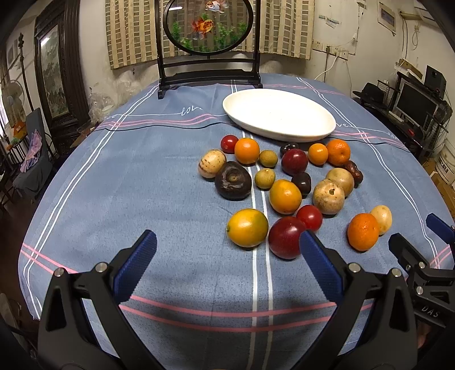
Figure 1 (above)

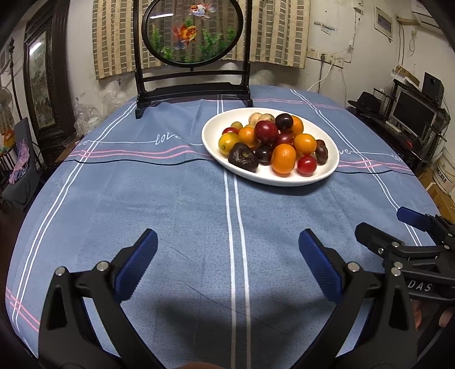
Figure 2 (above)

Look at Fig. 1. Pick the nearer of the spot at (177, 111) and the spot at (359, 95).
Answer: Weighing the spot at (177, 111) against the spot at (359, 95) for camera distance, the nearer is the spot at (177, 111).
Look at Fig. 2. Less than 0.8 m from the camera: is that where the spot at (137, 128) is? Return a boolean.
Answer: true
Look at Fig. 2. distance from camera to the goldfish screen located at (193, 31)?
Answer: Along the camera's viewing axis, the goldfish screen located at (193, 31) is 0.367 m out.
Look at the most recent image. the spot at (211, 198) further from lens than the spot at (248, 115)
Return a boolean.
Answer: false
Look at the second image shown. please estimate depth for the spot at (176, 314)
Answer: The photo places the spot at (176, 314) at a depth of 0.123 m.
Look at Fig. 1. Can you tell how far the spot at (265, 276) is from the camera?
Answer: The spot at (265, 276) has a depth from the camera of 0.141 m.
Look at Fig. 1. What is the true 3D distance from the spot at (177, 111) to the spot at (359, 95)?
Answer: Taking depth into account, the spot at (177, 111) and the spot at (359, 95) are 1.387 m apart.
